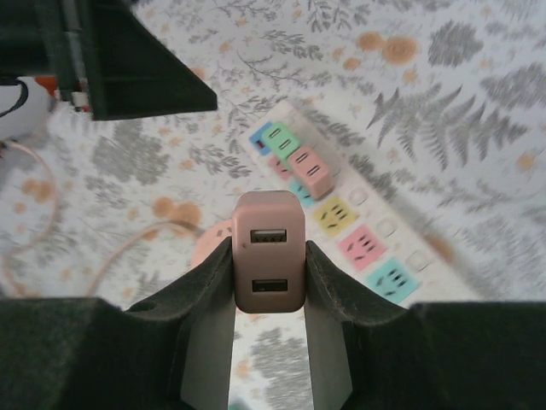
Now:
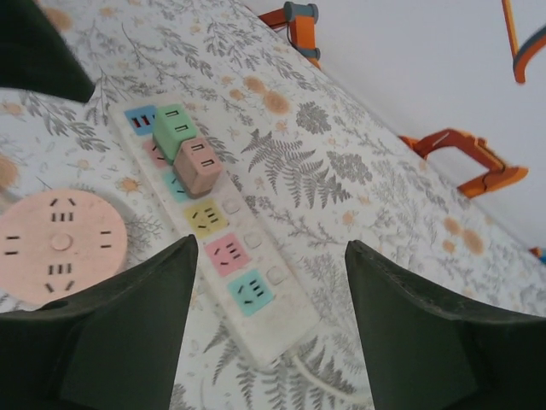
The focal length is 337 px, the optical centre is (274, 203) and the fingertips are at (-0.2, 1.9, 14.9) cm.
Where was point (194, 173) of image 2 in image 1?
[305, 183]
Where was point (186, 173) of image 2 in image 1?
[303, 182]
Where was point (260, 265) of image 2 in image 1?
[398, 252]
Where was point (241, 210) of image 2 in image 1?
[368, 198]
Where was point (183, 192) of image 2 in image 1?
[309, 196]
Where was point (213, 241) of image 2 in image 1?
[345, 237]
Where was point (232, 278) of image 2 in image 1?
[369, 271]
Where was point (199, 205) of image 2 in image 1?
[326, 205]
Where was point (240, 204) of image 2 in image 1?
[367, 192]
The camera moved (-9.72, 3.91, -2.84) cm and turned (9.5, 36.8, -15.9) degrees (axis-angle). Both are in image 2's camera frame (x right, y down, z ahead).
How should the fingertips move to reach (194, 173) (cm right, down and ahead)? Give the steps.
In image 1: (305, 183)
Lens distortion: small
With the camera's turn undone = (305, 183) rotated by (-9.5, -36.8, 15.9) degrees = (66, 218)
Disparity in x = 66 - 194 = -128 px
Pixels from centre = 66 - 274 = -208 px
Depth = (focal length * move right - pixels from centre * move ahead) / disparity = (337 * (-9.72) - (-208) * (-2.84)) / (-128) = (-3275.64 - 590.72) / (-128) = -3866.36 / (-128) = 30.2 cm
Right of the camera = (x - centre x) * depth / focal length = (194 - 274) * 30.2 / 337 = -7.2 cm
Down from the camera = (y - centre y) * depth / focal length = (173 - 203) * 30.2 / 337 = -2.7 cm
From the fingertips = (right, down, depth) - fingertips = (-7.2, -2.7, 30.2) - (-0.2, 1.9, 14.9) = (-7.0, -4.6, 15.3) cm
Between the fingers? no
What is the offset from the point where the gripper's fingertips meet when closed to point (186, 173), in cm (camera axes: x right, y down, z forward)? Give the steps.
In image 1: (303, 182)
Lens distortion: small
With the camera's turn undone = (303, 182) rotated by (-9.5, -36.8, 15.9) degrees = (64, 216)
Disparity in x = 64 - 186 = -122 px
Pixels from centre = 64 - 274 = -210 px
Depth = (focal length * move right - pixels from centre * move ahead) / disparity = (337 * (-9.72) - (-210) * (-2.84)) / (-122) = (-3275.64 - 596.4) / (-122) = -3872.04 / (-122) = 31.7 cm
Right of the camera = (x - centre x) * depth / focal length = (186 - 274) * 31.7 / 337 = -8.3 cm
Down from the camera = (y - centre y) * depth / focal length = (173 - 203) * 31.7 / 337 = -2.8 cm
From the fingertips = (right, down, depth) - fingertips = (-8.3, -2.8, 31.7) - (-0.2, 1.9, 14.9) = (-8.1, -4.7, 16.8) cm
Between the fingers? no
